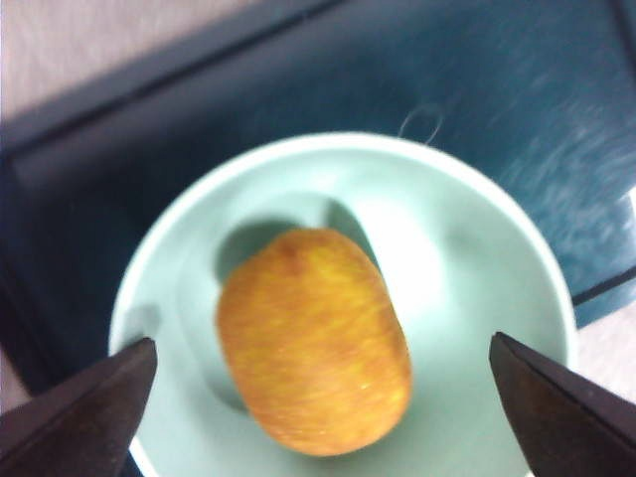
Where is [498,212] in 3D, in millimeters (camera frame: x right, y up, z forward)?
(50, 8, 132)

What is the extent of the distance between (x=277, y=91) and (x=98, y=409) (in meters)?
0.122

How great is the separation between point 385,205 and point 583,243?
86 mm

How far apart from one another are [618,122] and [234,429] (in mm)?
194

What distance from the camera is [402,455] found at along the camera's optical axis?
0.180m

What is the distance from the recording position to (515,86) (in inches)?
7.00

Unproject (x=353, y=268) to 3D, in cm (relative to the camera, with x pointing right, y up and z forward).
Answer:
(0.9, -0.9, 14.1)

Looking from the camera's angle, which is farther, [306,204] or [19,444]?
[306,204]

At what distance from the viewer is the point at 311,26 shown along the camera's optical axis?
0.169 metres

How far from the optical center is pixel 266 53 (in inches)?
6.66

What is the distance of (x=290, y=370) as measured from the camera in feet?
0.434

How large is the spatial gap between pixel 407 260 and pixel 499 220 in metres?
0.049

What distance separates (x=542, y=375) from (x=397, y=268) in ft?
0.282

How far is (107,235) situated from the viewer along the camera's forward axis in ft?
0.563

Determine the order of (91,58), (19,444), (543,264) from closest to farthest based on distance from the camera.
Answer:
1. (19,444)
2. (543,264)
3. (91,58)

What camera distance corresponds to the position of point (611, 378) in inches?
7.75

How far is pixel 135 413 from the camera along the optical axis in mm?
110

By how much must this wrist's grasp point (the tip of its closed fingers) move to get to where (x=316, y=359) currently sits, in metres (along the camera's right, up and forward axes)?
(-0.004, -0.005, 0.008)

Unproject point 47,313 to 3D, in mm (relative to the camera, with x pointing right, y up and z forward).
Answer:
(-105, -28, 171)

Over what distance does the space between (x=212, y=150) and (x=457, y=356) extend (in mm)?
126

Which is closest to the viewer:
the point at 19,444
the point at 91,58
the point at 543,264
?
the point at 19,444

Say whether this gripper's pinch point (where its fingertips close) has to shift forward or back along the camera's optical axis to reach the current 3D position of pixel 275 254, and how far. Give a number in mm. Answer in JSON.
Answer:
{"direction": "forward", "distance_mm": 18}

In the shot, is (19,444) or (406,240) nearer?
(19,444)

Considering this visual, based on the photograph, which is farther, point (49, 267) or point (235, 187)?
point (49, 267)

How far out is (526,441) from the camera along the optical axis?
0.105 m

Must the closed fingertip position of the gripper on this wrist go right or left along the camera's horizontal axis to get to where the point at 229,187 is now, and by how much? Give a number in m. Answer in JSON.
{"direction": "left", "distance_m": 0.030}

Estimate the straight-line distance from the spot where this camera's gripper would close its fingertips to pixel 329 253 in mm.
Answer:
30
